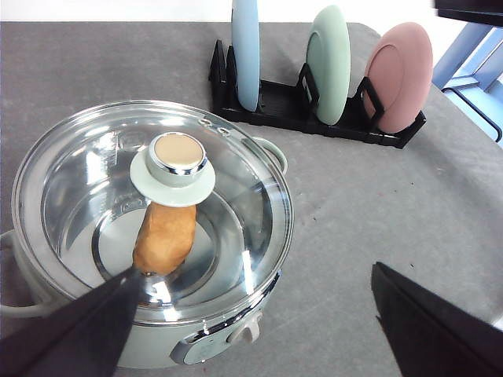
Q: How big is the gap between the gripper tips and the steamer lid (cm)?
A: 30.9
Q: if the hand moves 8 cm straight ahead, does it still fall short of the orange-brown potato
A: yes
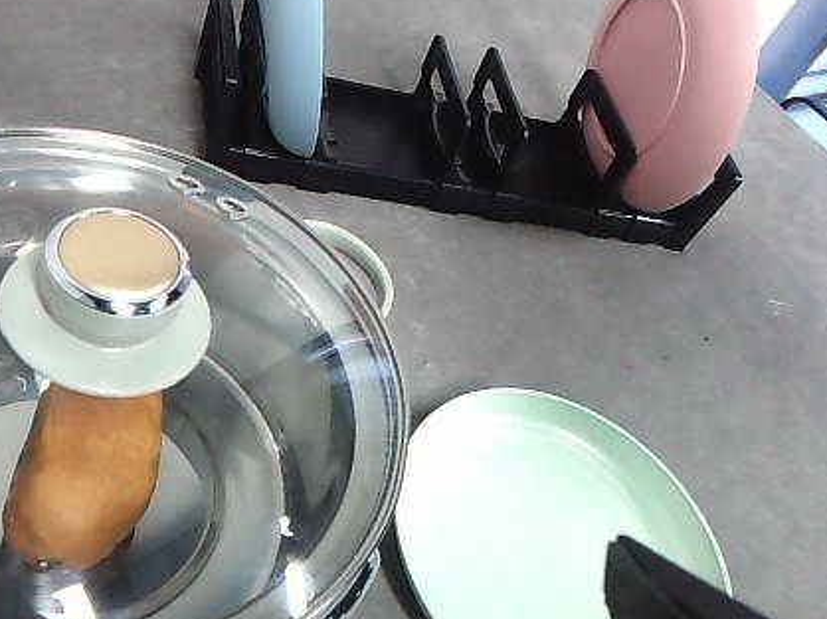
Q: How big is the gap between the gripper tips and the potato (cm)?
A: 23.6
